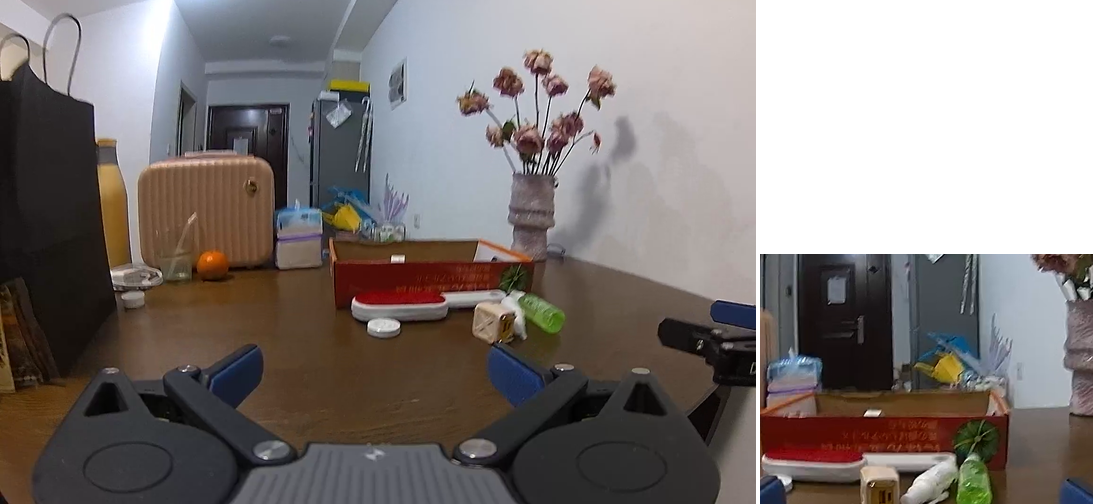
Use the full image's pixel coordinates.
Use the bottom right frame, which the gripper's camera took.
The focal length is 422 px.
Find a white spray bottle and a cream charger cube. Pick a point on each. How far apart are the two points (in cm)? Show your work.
White spray bottle: at (932, 485), depth ≈ 40.4 cm
Cream charger cube: at (878, 491), depth ≈ 37.4 cm
Offset across the image ≈ 4.9 cm
Depth offset = 40.4 - 37.4 = 3.0 cm
Distance = √(offset across the image² + depth offset²) = √(4.9² + 3.0²) = 5.7 cm
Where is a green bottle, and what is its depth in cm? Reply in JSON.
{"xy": [974, 485], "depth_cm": 37.9}
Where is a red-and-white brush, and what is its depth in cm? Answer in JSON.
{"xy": [813, 465], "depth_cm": 46.1}
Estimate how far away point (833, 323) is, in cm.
503.1
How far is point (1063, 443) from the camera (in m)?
0.619
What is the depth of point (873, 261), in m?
4.986
